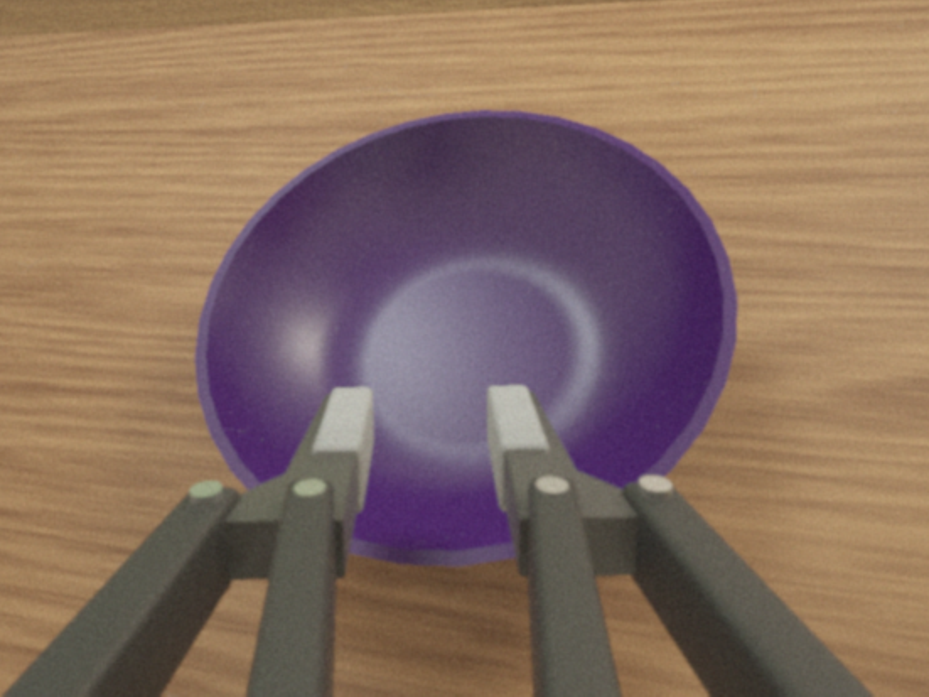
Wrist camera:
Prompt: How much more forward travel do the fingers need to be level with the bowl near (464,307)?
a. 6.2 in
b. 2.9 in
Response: b

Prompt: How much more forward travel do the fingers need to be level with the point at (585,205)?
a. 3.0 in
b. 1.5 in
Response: a

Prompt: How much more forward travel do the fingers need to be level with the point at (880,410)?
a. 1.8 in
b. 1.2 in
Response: b

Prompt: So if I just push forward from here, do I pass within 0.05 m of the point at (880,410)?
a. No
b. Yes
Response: a

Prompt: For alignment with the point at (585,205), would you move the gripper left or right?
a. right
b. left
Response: a

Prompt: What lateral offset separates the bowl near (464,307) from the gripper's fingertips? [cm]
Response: 1.1 cm to the right

